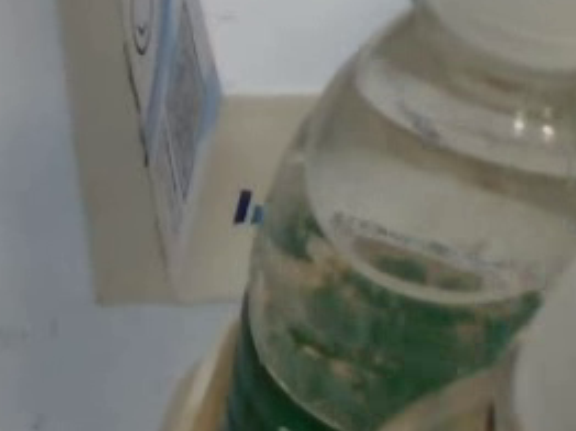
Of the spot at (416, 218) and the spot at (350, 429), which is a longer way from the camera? spot at (350, 429)
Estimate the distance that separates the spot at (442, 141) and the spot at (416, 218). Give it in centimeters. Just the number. 1.3
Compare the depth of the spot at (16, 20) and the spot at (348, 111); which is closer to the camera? spot at (348, 111)
